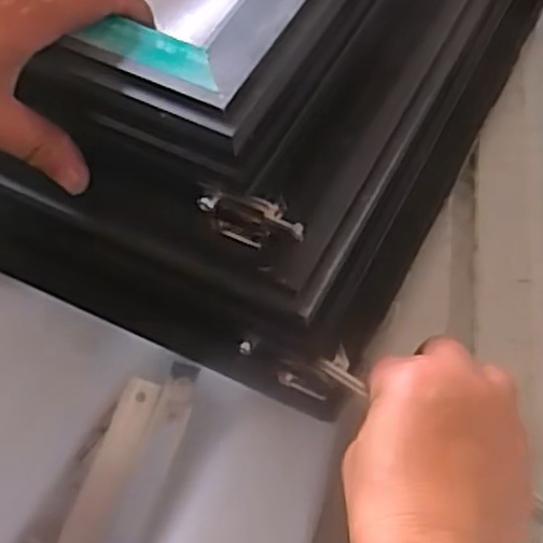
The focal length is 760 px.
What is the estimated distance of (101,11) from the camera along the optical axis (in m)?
0.348

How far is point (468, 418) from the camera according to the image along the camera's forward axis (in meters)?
0.285

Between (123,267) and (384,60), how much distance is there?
0.177m

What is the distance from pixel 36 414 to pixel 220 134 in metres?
0.209

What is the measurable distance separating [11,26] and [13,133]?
4.7 cm

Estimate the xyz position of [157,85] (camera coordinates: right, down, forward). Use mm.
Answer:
(-48, -81, 334)

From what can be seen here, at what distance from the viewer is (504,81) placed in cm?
47.8

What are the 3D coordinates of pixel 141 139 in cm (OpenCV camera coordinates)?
(-5.7, -6.0, 35.1)

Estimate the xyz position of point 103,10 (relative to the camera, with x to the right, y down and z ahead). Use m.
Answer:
(-0.073, -0.117, 0.348)

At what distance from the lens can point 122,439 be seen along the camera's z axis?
17.65 inches

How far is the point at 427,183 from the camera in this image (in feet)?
1.377

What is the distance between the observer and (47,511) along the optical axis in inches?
17.24

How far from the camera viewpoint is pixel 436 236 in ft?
1.458

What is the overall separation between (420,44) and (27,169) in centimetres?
22.0

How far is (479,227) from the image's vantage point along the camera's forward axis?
17.20 inches

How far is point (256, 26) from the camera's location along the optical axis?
346 millimetres

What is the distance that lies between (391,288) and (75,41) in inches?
7.57

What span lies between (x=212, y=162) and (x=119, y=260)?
0.092 metres
